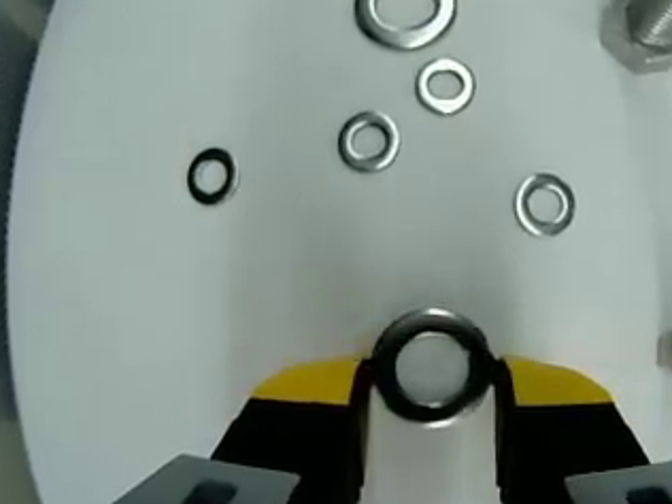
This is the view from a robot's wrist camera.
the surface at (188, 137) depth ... 14.7 centimetres.
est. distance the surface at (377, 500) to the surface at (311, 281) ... 7.2 centimetres.
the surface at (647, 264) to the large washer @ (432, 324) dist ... 6.9 centimetres.
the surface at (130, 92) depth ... 15.4 centimetres.
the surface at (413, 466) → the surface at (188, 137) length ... 12.8 centimetres.
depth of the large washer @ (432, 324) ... 12.7 centimetres.
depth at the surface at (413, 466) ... 12.5 centimetres.
